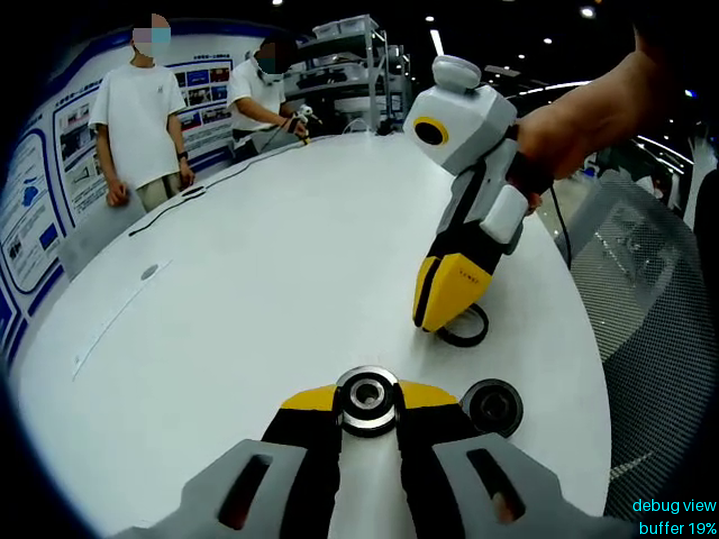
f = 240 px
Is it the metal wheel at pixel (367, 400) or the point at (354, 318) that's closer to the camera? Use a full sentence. From the camera's viewpoint, the closer of the metal wheel at pixel (367, 400) and the point at (354, 318) is the metal wheel at pixel (367, 400).
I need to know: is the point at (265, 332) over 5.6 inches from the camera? yes
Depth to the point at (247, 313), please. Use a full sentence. The estimated depth of the point at (247, 313) from the camera is 8.0 inches.
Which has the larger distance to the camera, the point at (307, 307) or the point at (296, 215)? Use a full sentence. When the point at (307, 307) and the point at (296, 215) are compared by camera distance, the farther is the point at (296, 215).
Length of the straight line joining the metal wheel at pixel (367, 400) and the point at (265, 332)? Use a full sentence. The distance of the metal wheel at pixel (367, 400) from the point at (265, 332) is about 4.2 inches.
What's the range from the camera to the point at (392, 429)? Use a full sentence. From the lens, the point at (392, 429) is about 4.8 inches away.
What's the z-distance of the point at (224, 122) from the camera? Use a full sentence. Relative to the camera, the point at (224, 122) sits at a depth of 69.1 inches.
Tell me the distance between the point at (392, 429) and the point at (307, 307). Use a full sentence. From the point at (392, 429) to the point at (307, 307) it is 5.0 inches.
